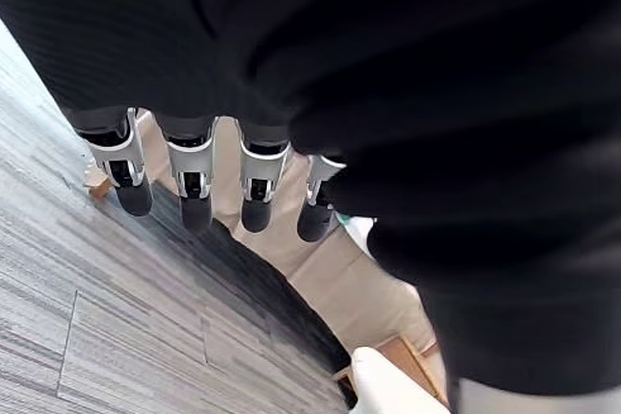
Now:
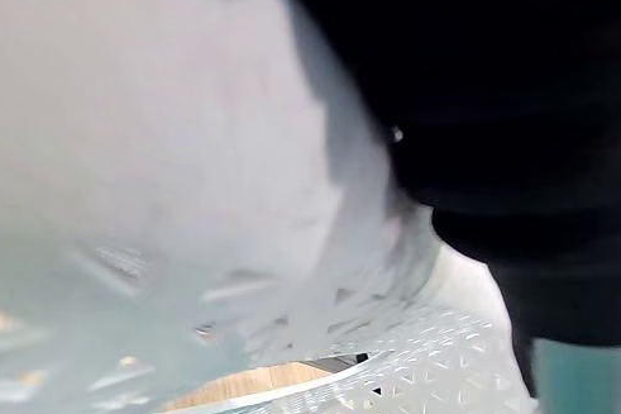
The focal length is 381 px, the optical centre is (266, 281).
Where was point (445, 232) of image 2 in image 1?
on the gripper
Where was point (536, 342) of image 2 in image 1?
on the gripper
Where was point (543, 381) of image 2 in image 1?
on the gripper
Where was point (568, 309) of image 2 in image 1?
on the gripper
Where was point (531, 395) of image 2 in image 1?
on the gripper
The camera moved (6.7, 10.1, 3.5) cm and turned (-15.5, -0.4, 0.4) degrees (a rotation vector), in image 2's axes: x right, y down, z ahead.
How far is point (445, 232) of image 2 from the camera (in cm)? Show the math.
Match in image 1: it moves with the camera, so can't triangulate
Depth by eye ~ 6.0 cm
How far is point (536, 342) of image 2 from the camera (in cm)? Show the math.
Match in image 1: it moves with the camera, so can't triangulate
Depth by eye ~ 6.8 cm
